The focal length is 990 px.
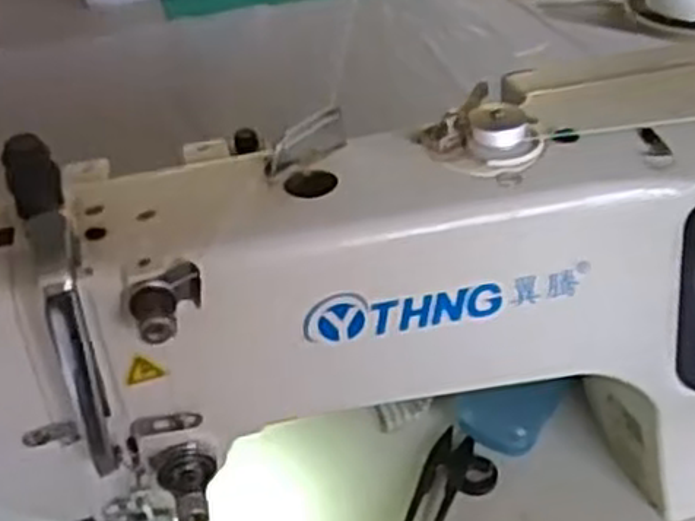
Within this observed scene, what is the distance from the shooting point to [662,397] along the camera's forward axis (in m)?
0.464

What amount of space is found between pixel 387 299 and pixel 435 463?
0.202 m

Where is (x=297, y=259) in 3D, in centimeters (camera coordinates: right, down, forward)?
(-1.8, -0.1, 39.7)

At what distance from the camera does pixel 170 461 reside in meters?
0.436

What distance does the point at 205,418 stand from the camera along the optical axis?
431 mm

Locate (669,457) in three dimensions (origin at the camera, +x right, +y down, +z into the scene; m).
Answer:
(0.167, 0.102, 0.502)

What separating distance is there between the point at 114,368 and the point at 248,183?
9.0 cm

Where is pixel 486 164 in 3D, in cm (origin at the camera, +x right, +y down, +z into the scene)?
(6.1, -4.2, 42.0)

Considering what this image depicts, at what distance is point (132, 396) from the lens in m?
0.415

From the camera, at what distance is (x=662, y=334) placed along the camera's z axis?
444 millimetres

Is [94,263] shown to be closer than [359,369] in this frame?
Yes

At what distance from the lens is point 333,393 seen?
433mm

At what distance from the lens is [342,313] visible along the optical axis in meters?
0.410

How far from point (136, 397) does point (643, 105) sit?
0.846ft

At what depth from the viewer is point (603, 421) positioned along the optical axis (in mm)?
578

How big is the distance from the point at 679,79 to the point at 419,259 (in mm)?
171

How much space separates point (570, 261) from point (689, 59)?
15.3cm

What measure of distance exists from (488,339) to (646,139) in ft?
0.373

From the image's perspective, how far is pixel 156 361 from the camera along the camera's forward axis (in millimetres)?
406

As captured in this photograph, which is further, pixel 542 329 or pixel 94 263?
pixel 542 329
